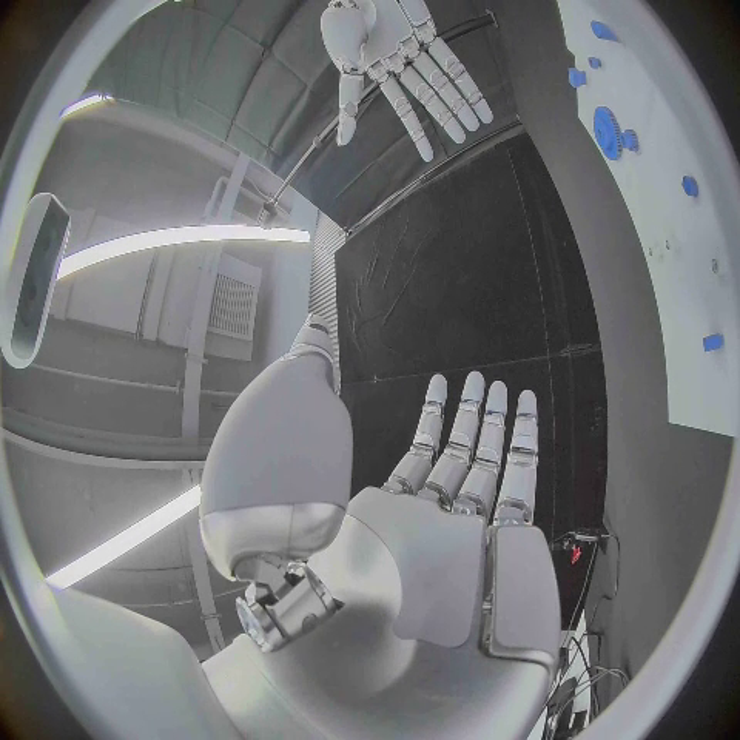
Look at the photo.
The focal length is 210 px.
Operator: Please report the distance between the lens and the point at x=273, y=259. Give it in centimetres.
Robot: I'd say 220.0 cm.
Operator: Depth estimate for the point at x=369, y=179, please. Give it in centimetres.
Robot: Approximately 110.8 cm.
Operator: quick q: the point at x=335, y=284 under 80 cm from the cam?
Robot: no
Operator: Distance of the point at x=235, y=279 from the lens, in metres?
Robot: Close to 1.920 m.
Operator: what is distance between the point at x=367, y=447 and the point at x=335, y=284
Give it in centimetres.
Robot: It's about 103.5 cm.
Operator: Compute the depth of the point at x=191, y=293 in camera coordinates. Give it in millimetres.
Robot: It's 1463 mm away.
